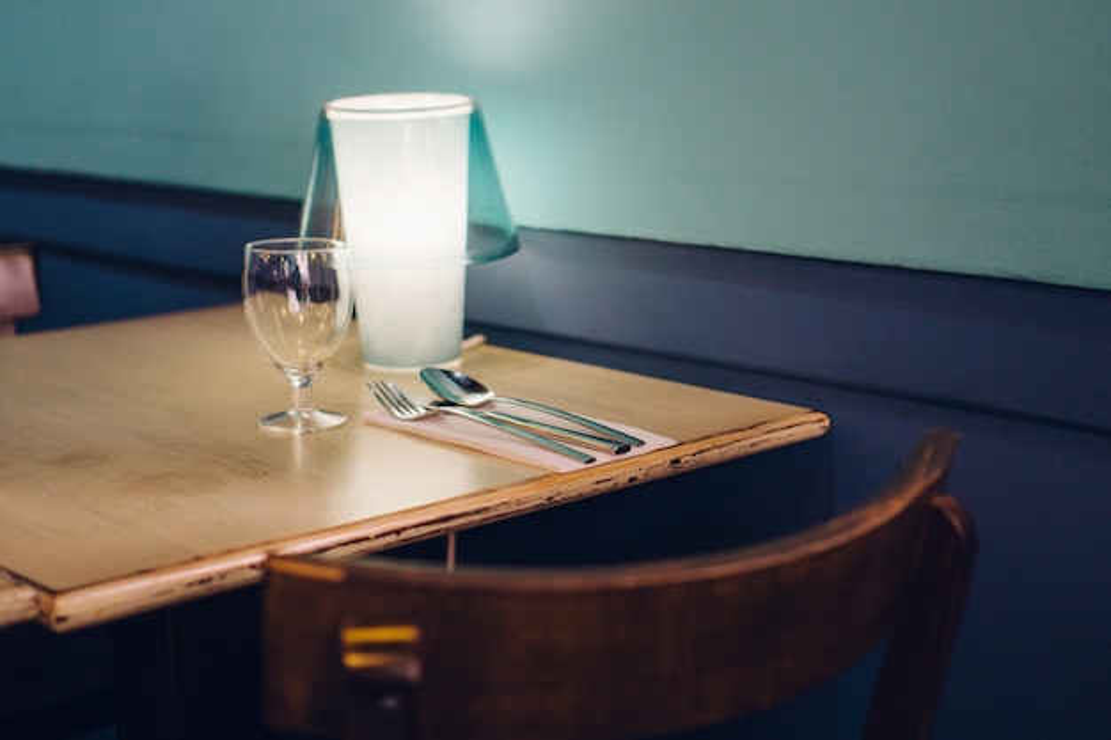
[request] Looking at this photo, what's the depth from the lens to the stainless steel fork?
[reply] Maybe 1.41 metres.
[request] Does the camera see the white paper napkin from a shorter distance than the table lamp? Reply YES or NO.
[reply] YES
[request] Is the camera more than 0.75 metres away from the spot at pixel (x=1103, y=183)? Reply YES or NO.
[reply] YES
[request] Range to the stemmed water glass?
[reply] Close to 1.39 metres.
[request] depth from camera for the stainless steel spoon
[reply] 1.45 metres or so.
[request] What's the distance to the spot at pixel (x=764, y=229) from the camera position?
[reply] Roughly 1.55 metres from the viewpoint.
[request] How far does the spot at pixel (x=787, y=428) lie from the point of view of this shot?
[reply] Its depth is about 1.44 metres.
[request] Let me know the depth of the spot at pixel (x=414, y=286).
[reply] 1.58 metres, roughly.
